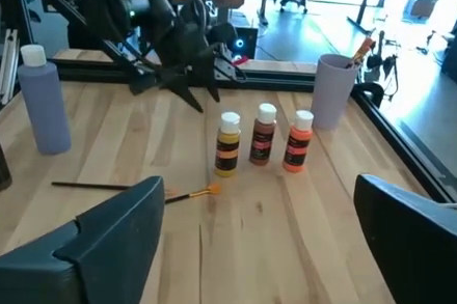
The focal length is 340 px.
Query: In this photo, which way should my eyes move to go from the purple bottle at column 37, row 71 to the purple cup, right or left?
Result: Right
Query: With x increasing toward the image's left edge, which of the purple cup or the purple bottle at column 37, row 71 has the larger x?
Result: The purple bottle
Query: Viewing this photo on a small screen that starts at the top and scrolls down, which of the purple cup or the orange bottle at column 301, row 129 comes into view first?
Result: The purple cup
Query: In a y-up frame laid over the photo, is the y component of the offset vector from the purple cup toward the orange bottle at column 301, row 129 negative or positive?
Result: Negative
